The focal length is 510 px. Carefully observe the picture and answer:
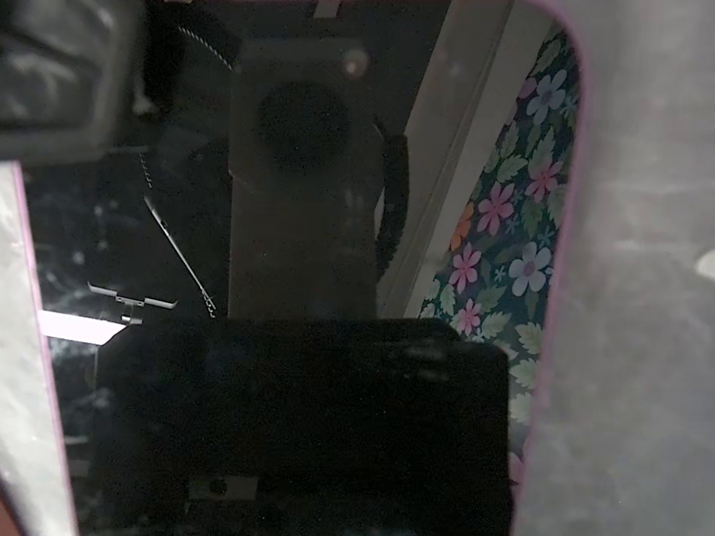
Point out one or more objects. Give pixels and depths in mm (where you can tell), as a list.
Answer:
- glossy black phone [298, 252]
- purple phone case [580, 138]: 86 mm

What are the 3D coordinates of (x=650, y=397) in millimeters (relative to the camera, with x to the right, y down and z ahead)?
(48, 21, 91)

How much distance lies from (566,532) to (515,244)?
0.05 metres

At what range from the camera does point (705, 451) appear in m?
0.09

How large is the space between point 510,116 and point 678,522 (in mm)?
72

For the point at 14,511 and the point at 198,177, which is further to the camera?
the point at 14,511

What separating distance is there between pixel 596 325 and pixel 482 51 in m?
0.04

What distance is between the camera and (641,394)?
91 mm

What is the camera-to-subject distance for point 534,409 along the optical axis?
93 mm

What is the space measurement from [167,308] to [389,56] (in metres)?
0.05

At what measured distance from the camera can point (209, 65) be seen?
81mm

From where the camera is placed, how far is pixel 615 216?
0.09 metres

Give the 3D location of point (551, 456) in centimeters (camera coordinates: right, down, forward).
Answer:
(3.4, 3.2, 9.4)

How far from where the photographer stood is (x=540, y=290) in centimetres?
9.0

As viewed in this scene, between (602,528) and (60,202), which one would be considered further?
(602,528)

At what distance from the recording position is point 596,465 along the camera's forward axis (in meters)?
0.09

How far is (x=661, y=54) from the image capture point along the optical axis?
0.276 ft
